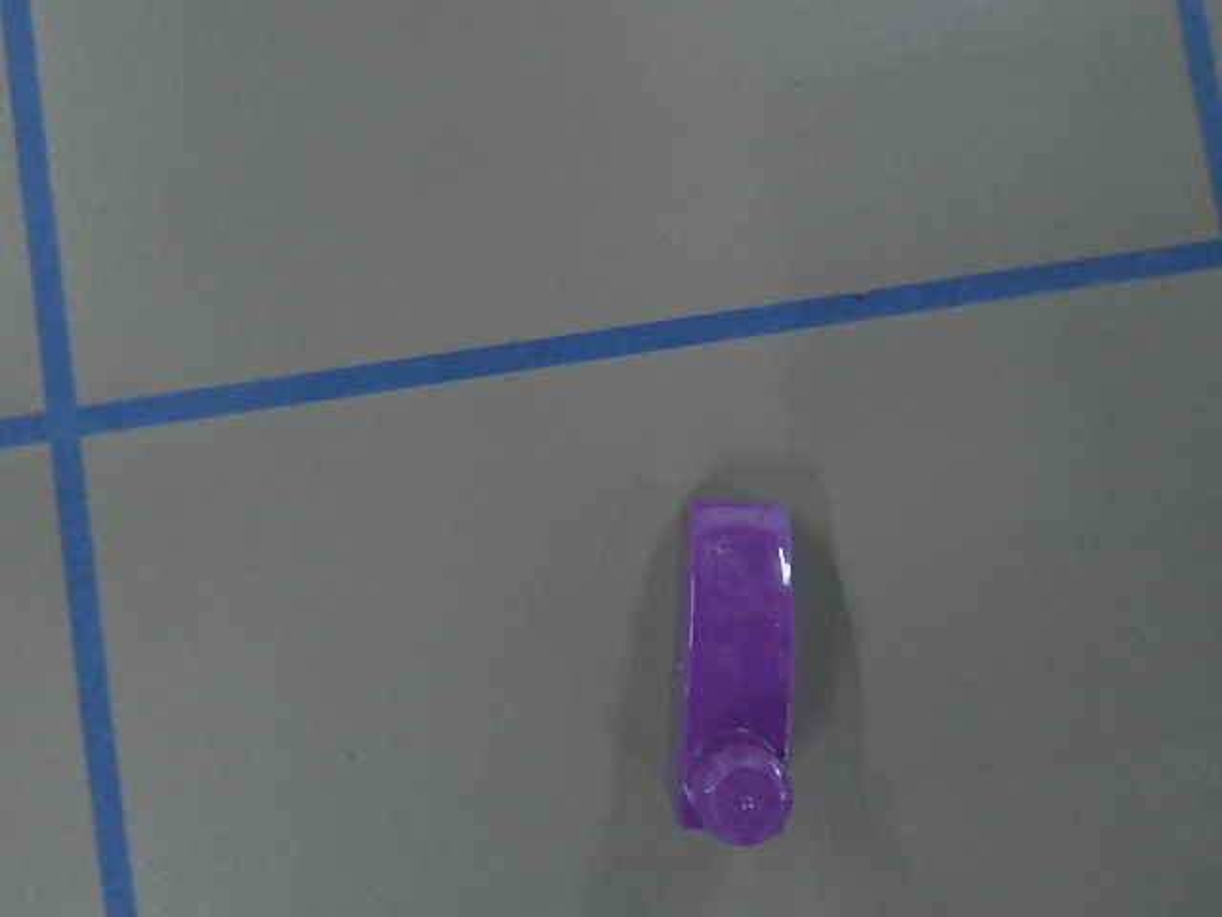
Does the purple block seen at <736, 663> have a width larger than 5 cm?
no
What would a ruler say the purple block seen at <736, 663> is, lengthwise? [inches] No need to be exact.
4 in
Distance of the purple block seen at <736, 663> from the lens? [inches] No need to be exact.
10 in
